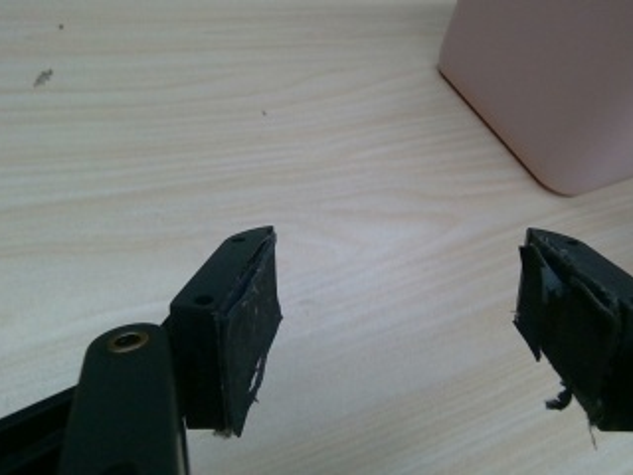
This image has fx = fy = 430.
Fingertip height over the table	7.3 centimetres.
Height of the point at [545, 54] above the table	6.1 centimetres.
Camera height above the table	16.5 centimetres.
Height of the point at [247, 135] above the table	0.0 centimetres.
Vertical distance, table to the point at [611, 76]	7.3 centimetres.
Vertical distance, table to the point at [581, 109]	5.3 centimetres.
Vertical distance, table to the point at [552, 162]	1.9 centimetres.
